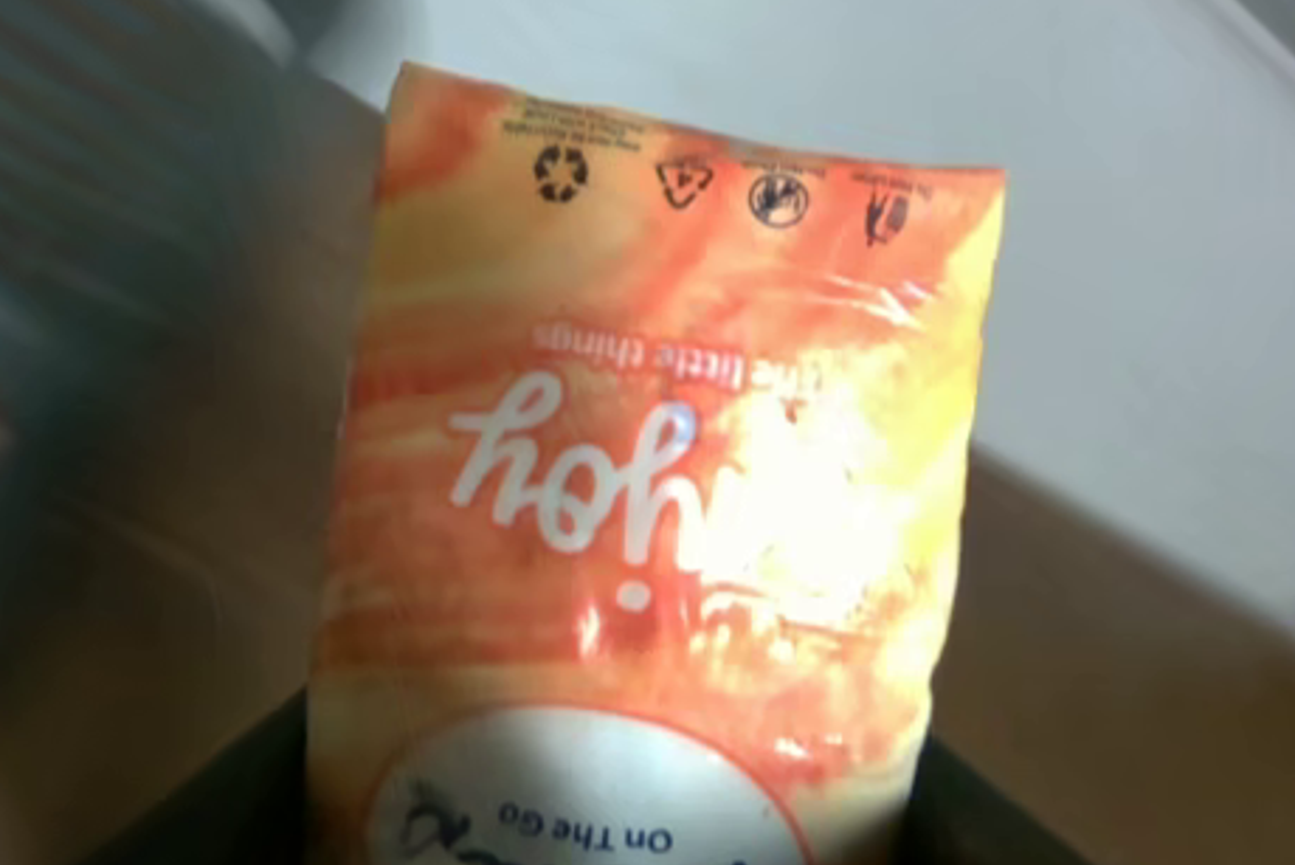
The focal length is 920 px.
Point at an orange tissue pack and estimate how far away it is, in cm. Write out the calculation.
Position in the image: (643, 528)
Edges: (337, 477), (956, 560)
Size in pixels = √((956 − 337)² + (560 − 477)²) = 625 px
Real size ≈ 5.1 cm
Depth = focal length × real size ÷ size in pixels = 920 × 5.1 ÷ 625 = 7.5 cm
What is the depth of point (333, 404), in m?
0.508
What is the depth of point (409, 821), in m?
0.068
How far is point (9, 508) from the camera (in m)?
0.383
